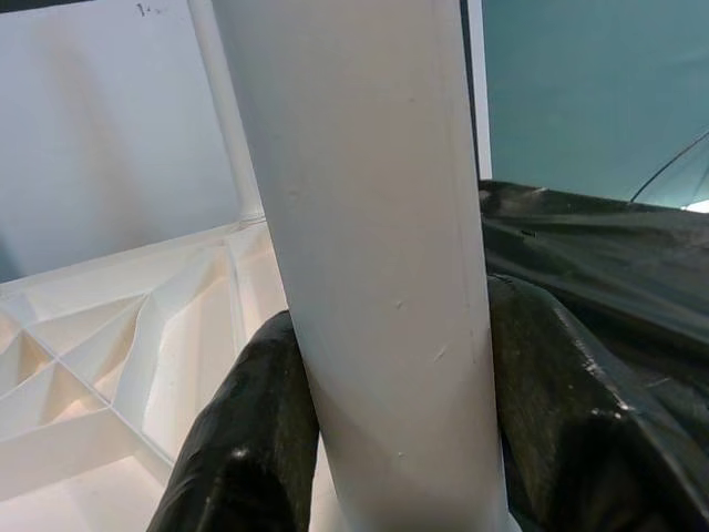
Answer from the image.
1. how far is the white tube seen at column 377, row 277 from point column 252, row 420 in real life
~2.7 centimeters
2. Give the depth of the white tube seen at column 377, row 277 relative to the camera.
~6.5 centimeters
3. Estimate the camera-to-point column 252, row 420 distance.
~6.3 centimeters
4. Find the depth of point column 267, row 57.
~6.0 centimeters
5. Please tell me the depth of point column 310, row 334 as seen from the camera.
~7.1 centimeters
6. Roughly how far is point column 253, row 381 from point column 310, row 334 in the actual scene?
~1.1 centimeters
